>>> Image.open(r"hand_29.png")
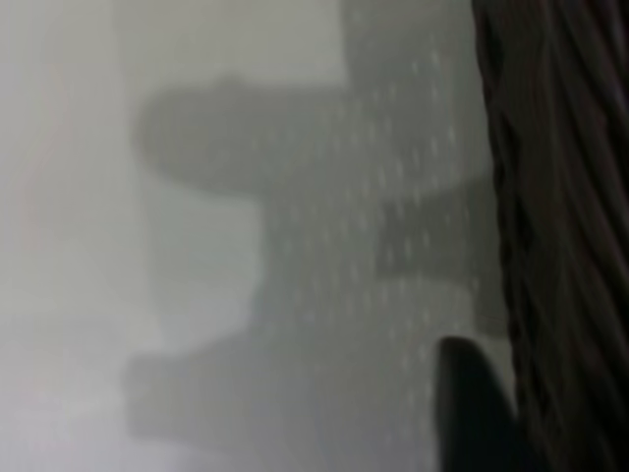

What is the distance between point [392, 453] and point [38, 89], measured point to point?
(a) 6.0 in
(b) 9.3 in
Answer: a
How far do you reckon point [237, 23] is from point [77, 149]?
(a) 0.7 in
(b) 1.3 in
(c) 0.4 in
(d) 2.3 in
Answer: d
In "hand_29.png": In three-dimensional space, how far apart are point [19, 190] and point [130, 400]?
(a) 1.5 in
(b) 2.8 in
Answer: b
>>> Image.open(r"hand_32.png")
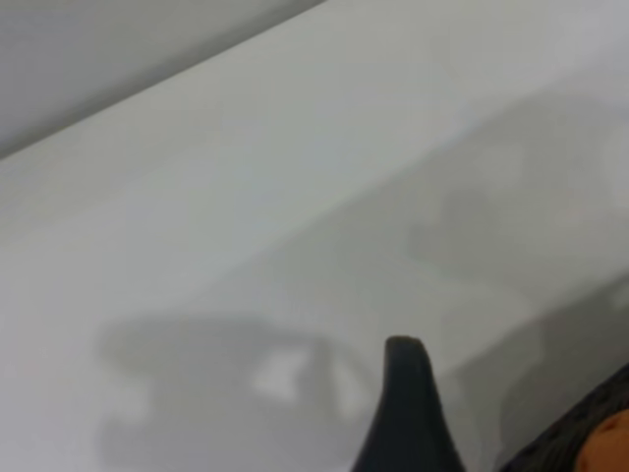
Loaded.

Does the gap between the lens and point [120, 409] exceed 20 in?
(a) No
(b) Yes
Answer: a
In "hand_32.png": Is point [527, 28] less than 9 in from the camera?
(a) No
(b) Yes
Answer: a
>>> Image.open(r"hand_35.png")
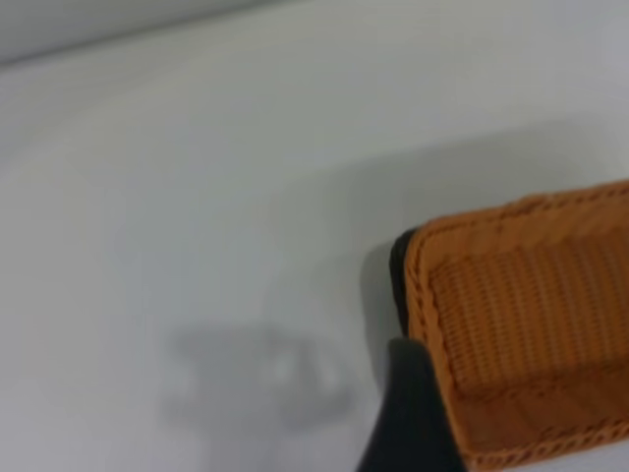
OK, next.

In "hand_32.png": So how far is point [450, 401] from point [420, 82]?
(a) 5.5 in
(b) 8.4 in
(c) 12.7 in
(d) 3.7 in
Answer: b
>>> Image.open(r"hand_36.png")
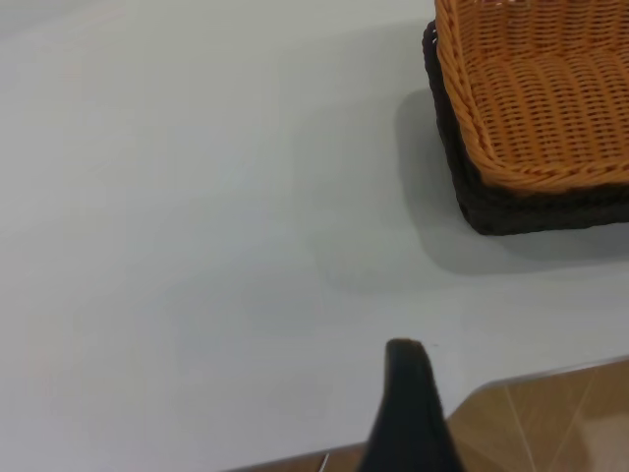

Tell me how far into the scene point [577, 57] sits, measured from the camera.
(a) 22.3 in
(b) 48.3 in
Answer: a
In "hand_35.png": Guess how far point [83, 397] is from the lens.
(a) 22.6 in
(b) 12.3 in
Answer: a
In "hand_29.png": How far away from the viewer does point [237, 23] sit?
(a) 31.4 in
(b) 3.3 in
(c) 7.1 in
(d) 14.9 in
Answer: c
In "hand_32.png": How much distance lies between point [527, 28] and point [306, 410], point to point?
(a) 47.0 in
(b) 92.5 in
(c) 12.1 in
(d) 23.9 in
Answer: c
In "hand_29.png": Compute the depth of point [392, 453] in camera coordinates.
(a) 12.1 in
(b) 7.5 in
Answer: b
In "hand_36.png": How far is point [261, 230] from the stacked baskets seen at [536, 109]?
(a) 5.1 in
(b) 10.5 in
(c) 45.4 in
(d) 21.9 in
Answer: b
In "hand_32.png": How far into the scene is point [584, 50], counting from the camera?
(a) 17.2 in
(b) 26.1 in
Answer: a
